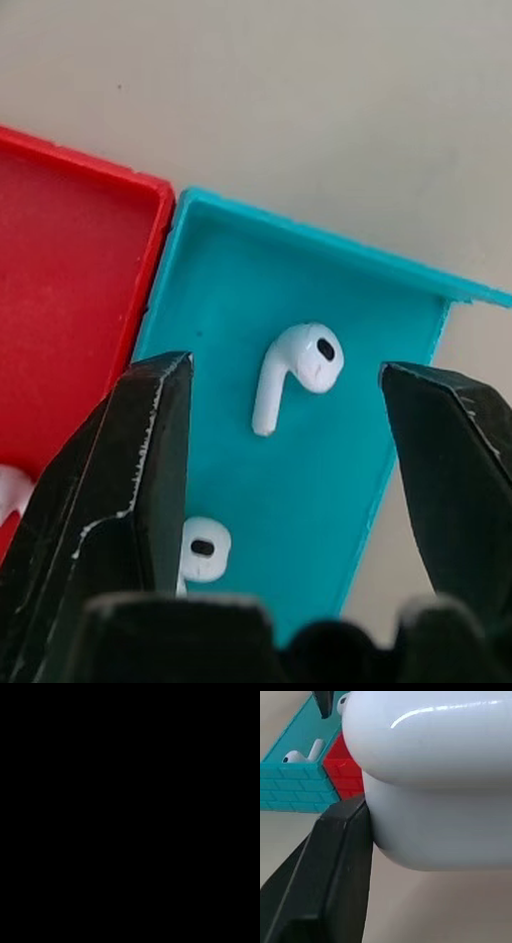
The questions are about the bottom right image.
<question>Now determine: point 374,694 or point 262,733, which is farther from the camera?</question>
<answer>Point 262,733, I'd say.</answer>
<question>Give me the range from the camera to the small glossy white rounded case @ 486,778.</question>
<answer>Somewhere near 73 millimeters.</answer>
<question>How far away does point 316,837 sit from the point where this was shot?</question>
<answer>I'd say 77 millimeters.</answer>
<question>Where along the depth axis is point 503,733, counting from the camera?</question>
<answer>The camera is 67 millimeters from point 503,733.</answer>
